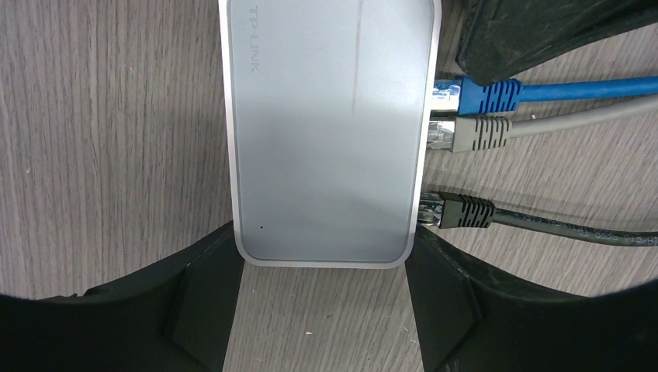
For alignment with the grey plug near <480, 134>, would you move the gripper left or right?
Right.

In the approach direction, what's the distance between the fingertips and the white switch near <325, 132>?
~0.6 cm.

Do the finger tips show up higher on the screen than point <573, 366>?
Yes.

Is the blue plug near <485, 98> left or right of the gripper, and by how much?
5.9 cm to the right.

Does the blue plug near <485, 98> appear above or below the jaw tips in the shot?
Above.

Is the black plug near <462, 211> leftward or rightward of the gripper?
Right.

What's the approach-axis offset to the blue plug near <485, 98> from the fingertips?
~1.8 cm.

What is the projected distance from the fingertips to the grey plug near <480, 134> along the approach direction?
~1.2 cm.

